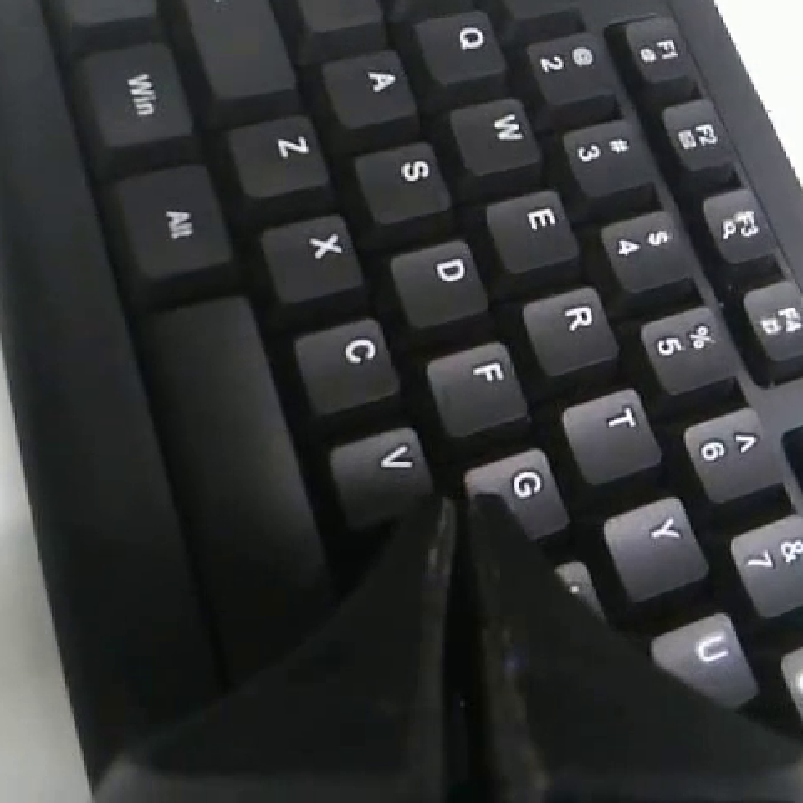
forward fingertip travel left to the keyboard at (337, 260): 0.03 m
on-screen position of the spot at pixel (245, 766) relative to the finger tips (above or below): below
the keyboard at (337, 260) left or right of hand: left
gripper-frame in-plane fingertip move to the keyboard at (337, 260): left: 0.02 m and up: 0.04 m
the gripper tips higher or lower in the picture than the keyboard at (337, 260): lower
